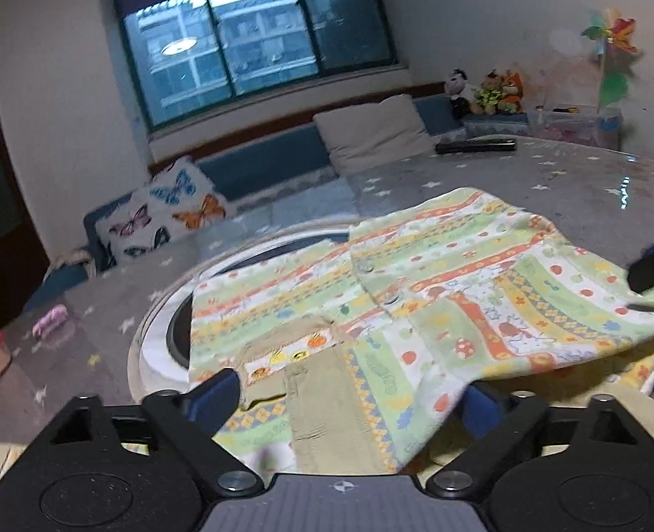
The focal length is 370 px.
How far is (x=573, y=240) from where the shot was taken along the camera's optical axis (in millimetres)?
270

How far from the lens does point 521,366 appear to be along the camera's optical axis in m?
0.14

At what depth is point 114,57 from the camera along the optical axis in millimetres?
1671

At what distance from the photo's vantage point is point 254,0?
2275mm

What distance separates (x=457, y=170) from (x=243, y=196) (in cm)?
150.0

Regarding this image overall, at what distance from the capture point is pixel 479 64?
193.9cm

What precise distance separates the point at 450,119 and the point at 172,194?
1.66 m

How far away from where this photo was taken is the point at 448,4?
1.90m

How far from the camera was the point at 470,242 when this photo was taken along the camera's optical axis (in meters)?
0.31

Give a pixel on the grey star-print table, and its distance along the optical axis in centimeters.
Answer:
[592,184], 37.1 centimeters

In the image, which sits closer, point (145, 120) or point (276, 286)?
point (276, 286)

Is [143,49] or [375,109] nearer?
[375,109]

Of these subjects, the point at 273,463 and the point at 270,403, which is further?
the point at 270,403

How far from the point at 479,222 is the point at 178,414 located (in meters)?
0.32

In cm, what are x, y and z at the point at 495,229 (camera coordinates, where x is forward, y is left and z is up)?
(31.5, -15.4, 3.5)

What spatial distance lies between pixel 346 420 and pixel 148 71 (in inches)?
113.60

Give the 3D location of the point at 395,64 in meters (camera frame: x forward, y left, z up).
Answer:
(2.714, -0.542, 1.676)

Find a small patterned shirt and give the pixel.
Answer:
(423, 293)

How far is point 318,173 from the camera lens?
1.98m
